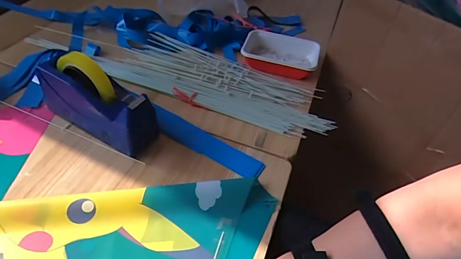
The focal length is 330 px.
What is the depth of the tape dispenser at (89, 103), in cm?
54.9
